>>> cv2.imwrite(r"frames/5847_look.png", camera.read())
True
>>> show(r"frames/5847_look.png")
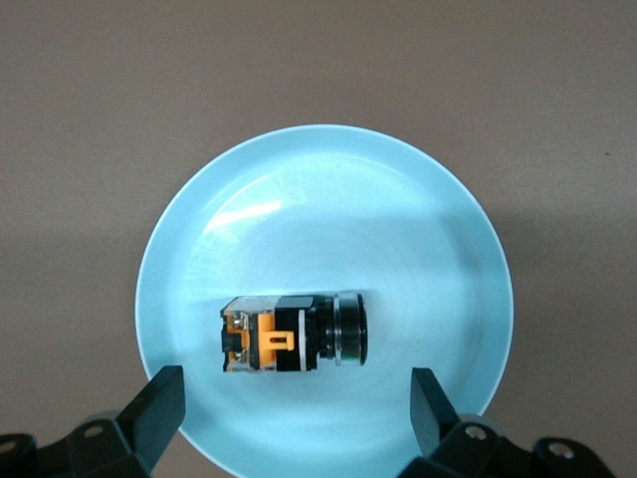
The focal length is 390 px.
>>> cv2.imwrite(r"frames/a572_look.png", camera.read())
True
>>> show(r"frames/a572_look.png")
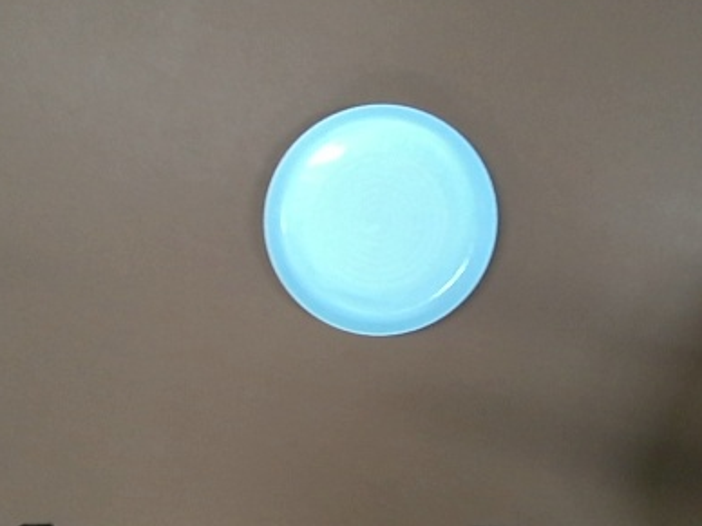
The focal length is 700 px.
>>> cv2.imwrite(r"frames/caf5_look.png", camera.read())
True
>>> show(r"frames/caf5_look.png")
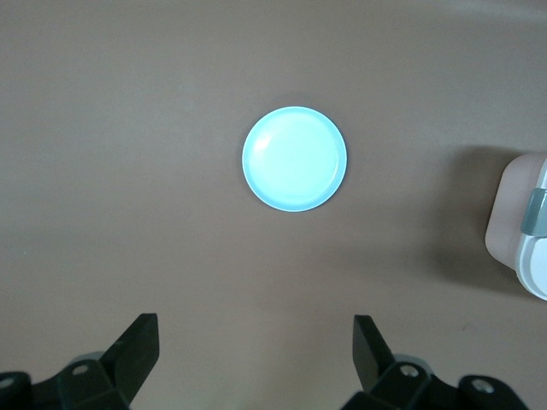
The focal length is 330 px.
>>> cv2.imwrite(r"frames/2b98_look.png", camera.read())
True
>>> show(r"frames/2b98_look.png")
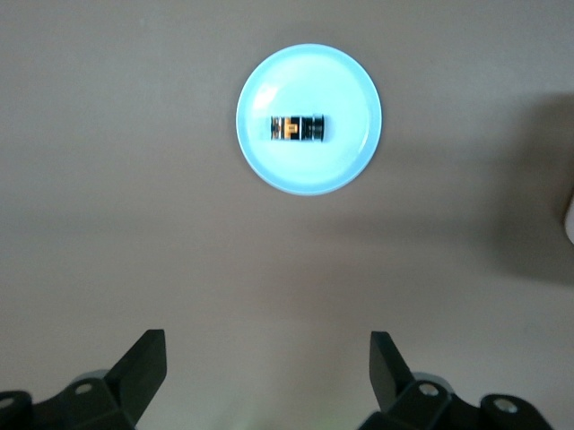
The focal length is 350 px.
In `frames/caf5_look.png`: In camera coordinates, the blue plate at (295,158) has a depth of 60.1 cm.
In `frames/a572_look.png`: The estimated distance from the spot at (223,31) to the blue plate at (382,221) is 20.3 cm.
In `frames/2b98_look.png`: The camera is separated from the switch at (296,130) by 43.1 cm.
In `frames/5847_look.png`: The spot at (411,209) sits 19.5 cm from the camera.
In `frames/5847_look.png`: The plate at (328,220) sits 19.8 cm from the camera.
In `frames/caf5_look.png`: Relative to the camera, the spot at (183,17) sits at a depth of 58.9 cm.
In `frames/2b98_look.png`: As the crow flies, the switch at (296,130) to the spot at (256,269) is 21.7 cm.
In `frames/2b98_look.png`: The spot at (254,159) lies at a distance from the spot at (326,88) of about 13.0 cm.
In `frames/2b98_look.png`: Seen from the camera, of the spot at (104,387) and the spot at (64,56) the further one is the spot at (64,56).
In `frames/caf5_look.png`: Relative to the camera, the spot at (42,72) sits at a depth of 61.7 cm.
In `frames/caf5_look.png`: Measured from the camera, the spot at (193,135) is 61.5 cm away.
